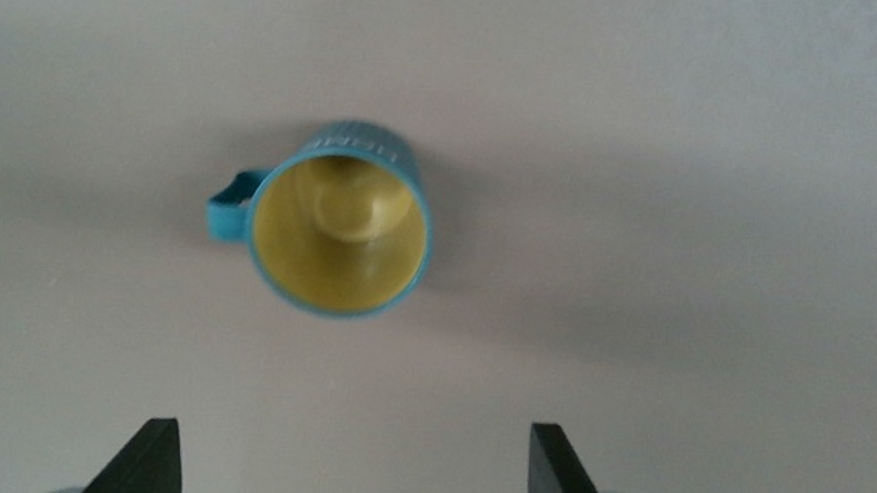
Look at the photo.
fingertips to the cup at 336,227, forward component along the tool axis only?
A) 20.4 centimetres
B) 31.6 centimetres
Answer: A
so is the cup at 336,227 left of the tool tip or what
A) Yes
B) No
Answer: A
